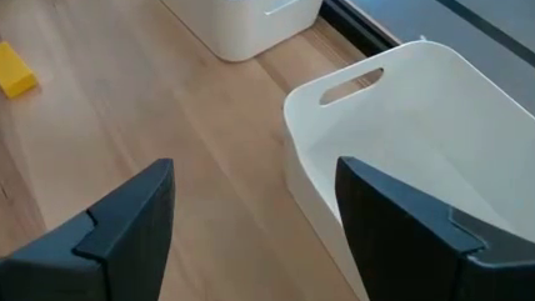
From the camera's perspective, if the gripper moves sideways to knock the yellow block at (15, 78) aside, is the gripper side closest to the yellow block at (15, 78) its right or left?
(A) right
(B) left
(B)
After the wrist spins the camera 180 degrees about its viewing axis, where does the yellow block at (15, 78) appear, left or right?
(A) right
(B) left
(A)
